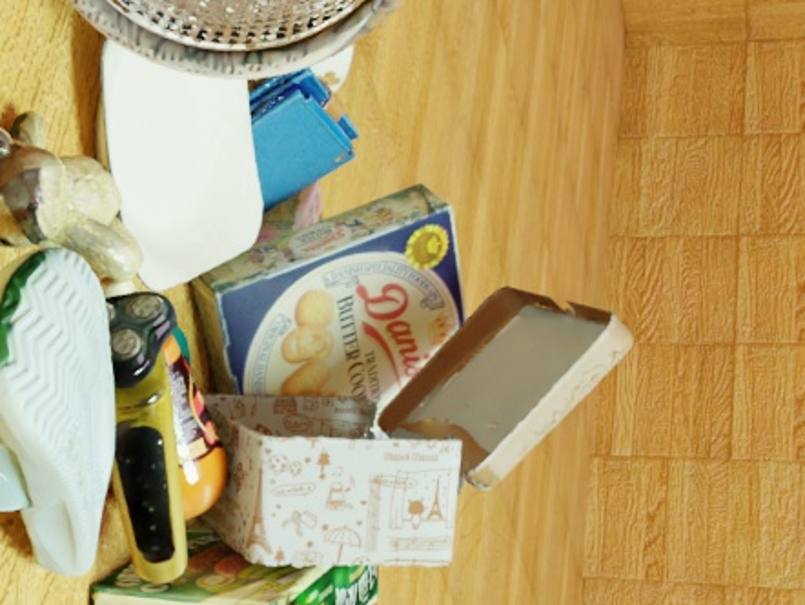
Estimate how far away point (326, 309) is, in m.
1.132
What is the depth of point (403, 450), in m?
0.980
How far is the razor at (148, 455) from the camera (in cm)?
91.4
